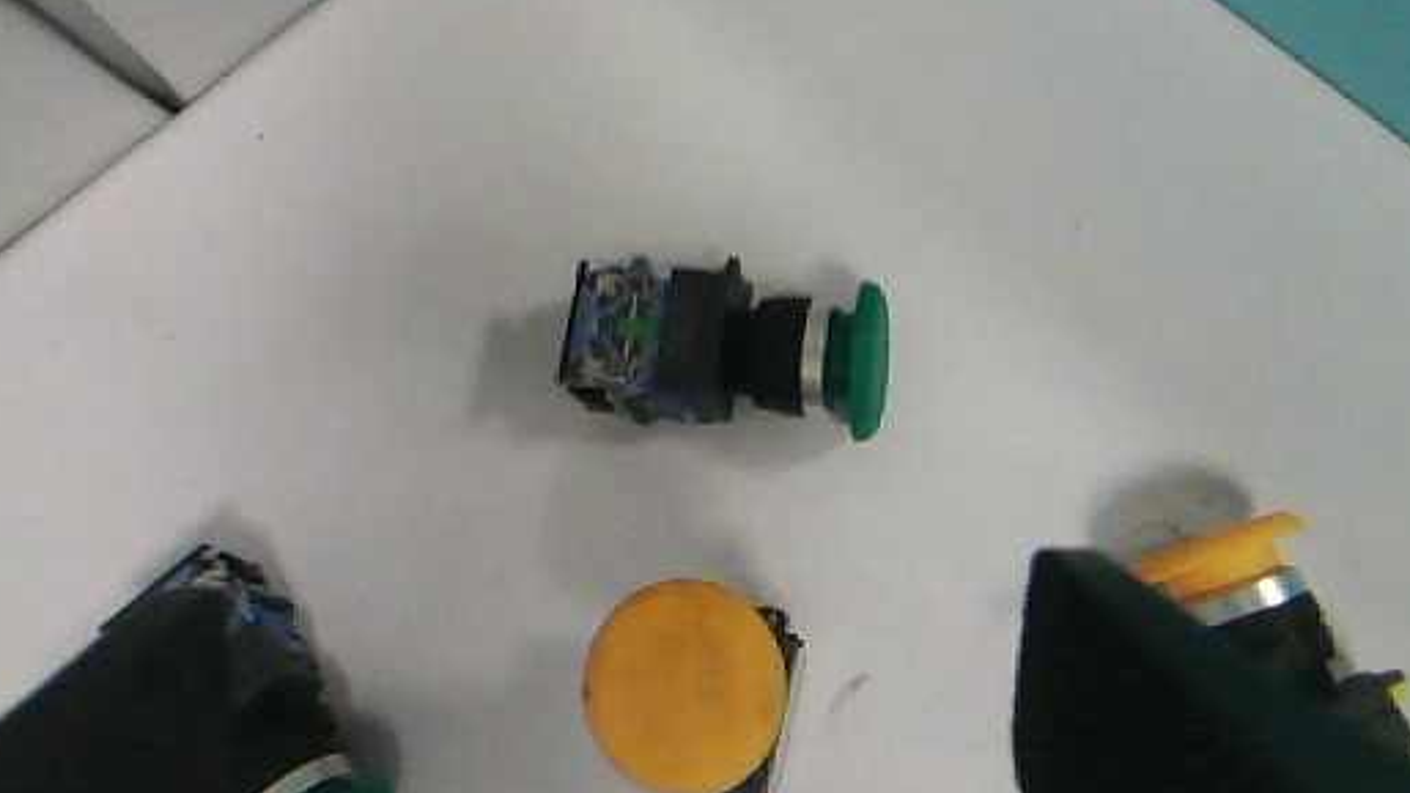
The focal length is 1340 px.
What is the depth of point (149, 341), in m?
0.393
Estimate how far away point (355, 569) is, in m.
0.357
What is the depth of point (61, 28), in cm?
36.3
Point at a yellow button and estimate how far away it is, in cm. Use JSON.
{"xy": [687, 673], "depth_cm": 25.3}
